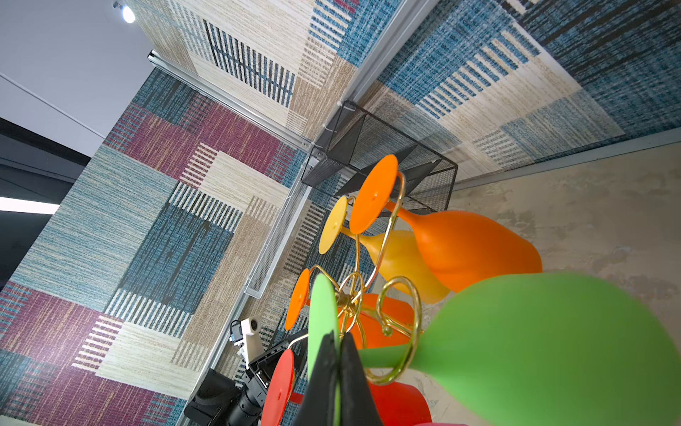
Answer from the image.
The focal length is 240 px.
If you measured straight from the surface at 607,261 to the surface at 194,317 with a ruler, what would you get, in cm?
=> 93.6 centimeters.
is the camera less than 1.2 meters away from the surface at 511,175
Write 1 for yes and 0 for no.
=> 1
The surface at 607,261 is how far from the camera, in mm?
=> 321 millimeters.
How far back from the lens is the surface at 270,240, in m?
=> 0.737 meters.
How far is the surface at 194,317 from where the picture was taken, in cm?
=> 73.8 centimeters.
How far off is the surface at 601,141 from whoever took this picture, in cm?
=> 39.5 centimeters.
